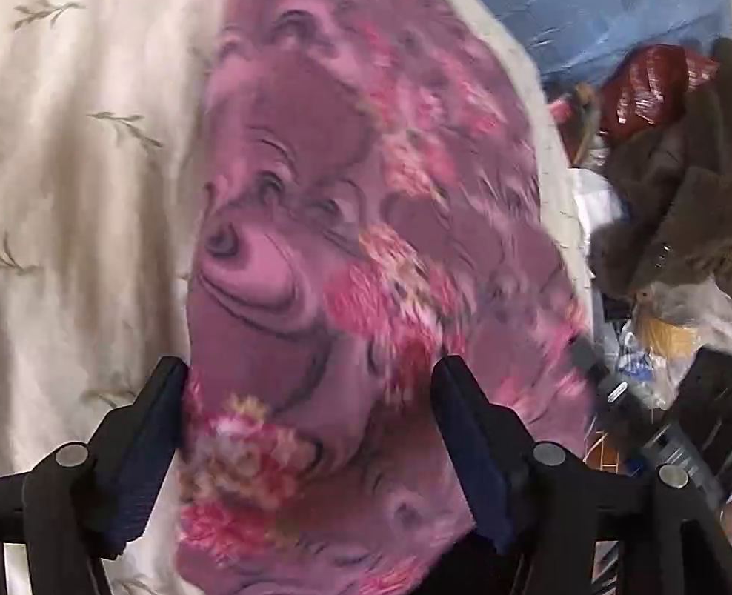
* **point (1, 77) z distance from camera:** 8.6 cm.
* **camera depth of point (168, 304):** 12.3 cm.
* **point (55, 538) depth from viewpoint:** 5.0 cm.
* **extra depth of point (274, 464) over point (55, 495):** 3.9 cm.
